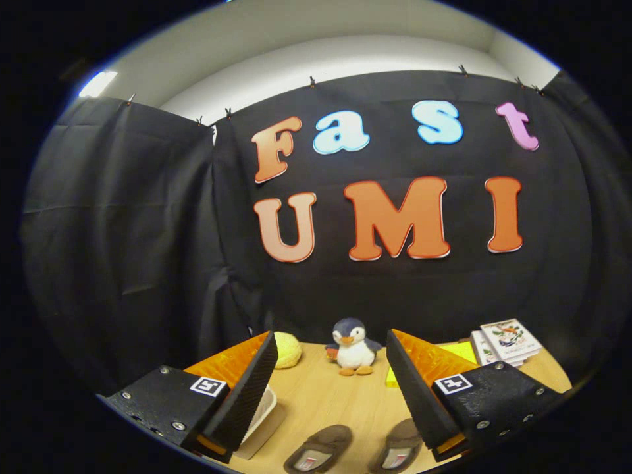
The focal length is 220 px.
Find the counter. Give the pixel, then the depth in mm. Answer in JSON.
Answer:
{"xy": [327, 401], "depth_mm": 411}

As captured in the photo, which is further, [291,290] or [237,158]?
[237,158]

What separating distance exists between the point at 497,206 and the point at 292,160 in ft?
2.840

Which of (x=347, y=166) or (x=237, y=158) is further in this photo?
(x=237, y=158)

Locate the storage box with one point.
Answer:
(262, 411)

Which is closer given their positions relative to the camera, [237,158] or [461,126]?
[461,126]

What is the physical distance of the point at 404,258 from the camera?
0.720 metres

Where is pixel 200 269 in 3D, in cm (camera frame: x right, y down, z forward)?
(-58.2, 17.9, 96.3)

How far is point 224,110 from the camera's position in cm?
122.5

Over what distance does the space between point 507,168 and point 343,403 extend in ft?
3.399

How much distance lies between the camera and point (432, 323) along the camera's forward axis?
0.672 meters

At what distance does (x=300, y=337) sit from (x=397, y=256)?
0.656 m

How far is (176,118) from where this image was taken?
922 millimetres

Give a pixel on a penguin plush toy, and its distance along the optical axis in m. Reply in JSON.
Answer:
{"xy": [353, 347], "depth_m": 0.556}

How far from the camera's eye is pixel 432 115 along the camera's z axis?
2.080 ft

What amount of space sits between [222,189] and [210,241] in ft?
1.092

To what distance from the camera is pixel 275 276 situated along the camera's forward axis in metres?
0.998

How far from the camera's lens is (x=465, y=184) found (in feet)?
1.992

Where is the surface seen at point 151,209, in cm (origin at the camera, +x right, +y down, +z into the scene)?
(-75.1, -15.0, 76.1)

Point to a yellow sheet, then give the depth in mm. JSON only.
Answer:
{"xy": [461, 349], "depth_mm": 451}

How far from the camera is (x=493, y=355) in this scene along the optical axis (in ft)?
1.172
